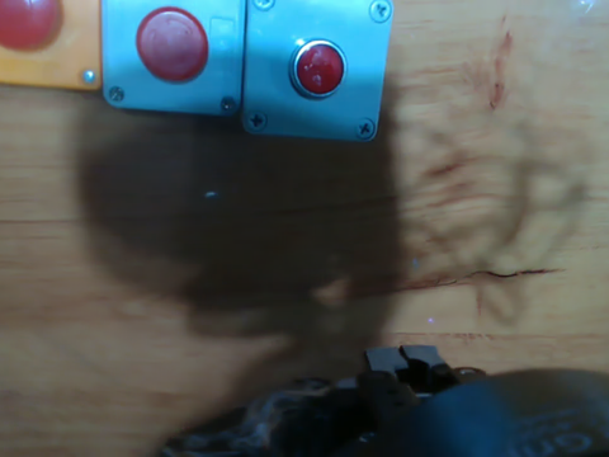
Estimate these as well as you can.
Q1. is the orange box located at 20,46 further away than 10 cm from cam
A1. yes

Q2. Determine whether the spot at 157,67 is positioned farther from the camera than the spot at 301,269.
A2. no

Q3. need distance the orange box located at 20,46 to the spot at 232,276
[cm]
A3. 21.0 cm

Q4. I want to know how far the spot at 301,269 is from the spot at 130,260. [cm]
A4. 12.5 cm

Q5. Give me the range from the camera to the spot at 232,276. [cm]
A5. 42.6 cm

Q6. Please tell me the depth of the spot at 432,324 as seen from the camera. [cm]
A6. 46.7 cm

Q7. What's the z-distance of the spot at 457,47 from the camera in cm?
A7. 39.5 cm

